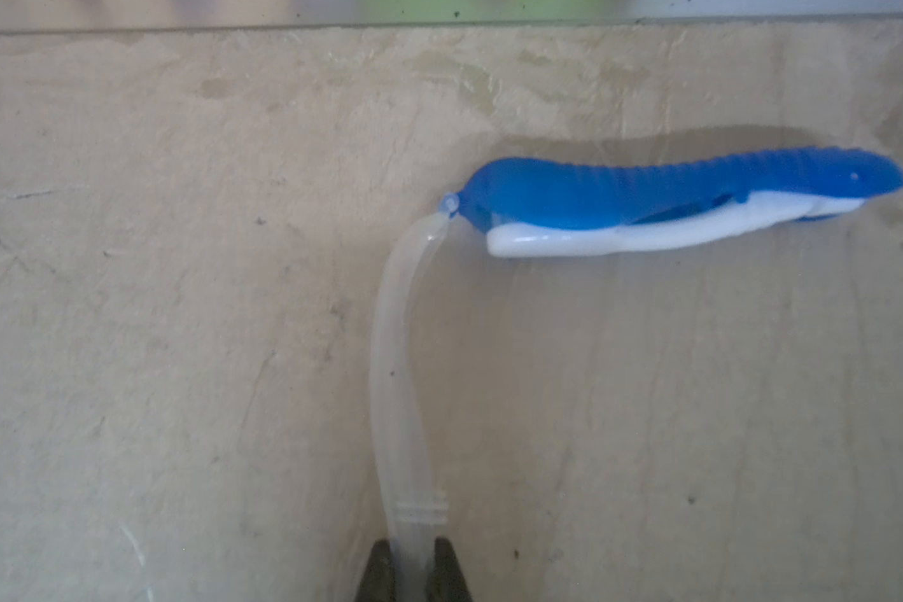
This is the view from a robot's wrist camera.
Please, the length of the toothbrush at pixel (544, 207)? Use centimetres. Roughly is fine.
11 centimetres.
